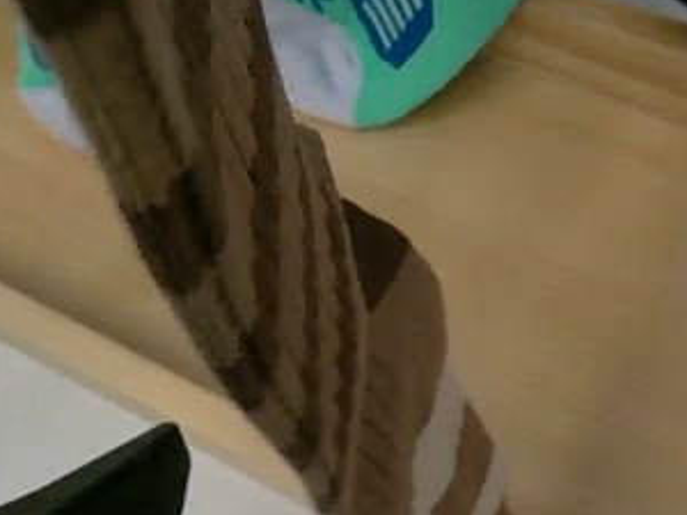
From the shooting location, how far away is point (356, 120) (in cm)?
42.0

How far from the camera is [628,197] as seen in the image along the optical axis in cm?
37.6

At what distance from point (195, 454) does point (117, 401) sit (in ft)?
0.12

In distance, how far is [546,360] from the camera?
0.35m

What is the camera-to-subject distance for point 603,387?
340 mm

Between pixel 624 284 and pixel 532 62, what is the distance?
11.7 centimetres

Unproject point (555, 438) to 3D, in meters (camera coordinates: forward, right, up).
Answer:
(0.335, 0.082, -0.070)

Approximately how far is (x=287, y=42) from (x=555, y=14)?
125 mm

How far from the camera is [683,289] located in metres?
0.35

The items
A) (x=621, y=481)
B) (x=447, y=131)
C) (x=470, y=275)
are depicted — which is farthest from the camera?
(x=447, y=131)

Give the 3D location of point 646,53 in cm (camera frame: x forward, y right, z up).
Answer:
(36.4, 12.6, 8.5)

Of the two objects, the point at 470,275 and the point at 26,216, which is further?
the point at 26,216

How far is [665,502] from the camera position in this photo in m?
0.31

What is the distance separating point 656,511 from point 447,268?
131mm

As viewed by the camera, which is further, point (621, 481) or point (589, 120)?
point (589, 120)

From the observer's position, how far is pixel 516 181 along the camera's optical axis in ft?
1.29

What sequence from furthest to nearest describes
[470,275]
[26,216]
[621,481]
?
[26,216]
[470,275]
[621,481]

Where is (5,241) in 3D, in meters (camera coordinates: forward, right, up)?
(0.440, -0.154, 0.007)

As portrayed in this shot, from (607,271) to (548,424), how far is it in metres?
0.07

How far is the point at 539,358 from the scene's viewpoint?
0.35m

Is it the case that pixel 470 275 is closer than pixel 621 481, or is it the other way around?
pixel 621 481

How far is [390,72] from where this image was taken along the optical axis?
41.0 centimetres

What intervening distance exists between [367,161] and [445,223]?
0.164ft
